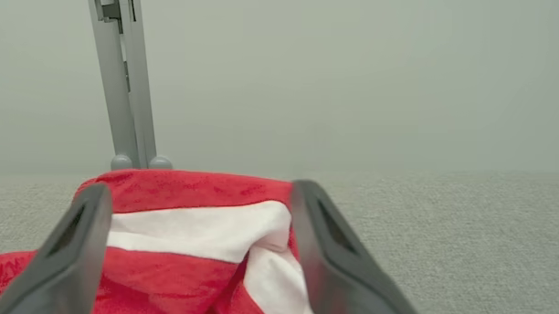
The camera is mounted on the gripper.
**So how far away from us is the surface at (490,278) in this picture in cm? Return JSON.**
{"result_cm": 32.0}

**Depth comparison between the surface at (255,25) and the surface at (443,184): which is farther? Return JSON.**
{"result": "surface at (255,25)"}

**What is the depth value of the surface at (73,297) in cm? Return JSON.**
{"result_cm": 7.8}

